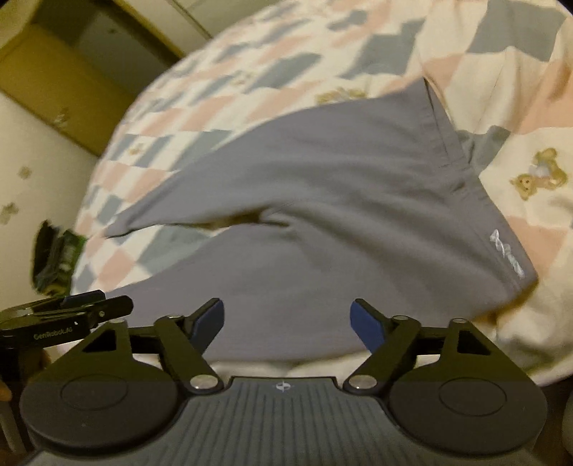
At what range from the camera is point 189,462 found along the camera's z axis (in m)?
0.03

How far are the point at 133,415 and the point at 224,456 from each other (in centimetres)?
2.1

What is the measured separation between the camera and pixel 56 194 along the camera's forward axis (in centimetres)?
147.3

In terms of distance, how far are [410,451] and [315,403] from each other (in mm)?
24

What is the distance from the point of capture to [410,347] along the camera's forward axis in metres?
0.07

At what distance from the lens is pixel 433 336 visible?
77 millimetres

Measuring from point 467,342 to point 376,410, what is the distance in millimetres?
49

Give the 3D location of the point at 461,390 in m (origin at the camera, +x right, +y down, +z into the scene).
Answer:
(0.042, 0.035, 0.045)

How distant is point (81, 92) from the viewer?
1.58m

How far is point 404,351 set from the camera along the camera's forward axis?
6.8 centimetres

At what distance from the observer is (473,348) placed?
6.6 cm

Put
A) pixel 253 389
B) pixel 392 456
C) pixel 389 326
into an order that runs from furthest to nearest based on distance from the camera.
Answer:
pixel 389 326
pixel 253 389
pixel 392 456

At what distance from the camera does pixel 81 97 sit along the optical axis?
62.34 inches

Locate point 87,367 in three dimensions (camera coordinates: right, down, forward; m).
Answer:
(-0.051, 0.033, 0.050)

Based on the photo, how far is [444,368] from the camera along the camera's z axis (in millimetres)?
55

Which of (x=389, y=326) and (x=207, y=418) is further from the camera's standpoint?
(x=389, y=326)

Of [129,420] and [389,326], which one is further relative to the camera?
[389,326]

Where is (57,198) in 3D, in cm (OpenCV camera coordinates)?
(-172.5, -33.9, 148.1)

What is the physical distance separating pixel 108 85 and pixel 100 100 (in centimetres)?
20.3

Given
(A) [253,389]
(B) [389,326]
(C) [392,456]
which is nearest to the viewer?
(C) [392,456]

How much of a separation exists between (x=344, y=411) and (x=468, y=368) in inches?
1.45

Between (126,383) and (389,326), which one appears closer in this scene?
(126,383)
